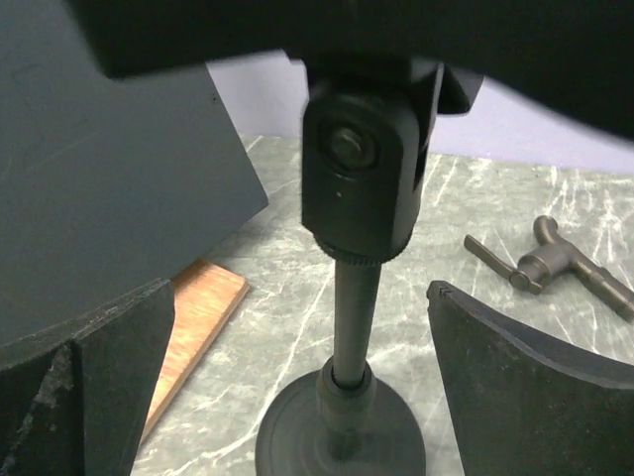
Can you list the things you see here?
A black stand with a round base, a wooden board, a large dark panel, a dark pipe-like fitting and the gripper's fingers, over a grey marbled surface.
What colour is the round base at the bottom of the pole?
Black
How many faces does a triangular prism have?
Five
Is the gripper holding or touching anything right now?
Nothing that I can see
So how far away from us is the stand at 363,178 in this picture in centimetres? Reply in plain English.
Roughly 7.2 cm from the viewpoint.
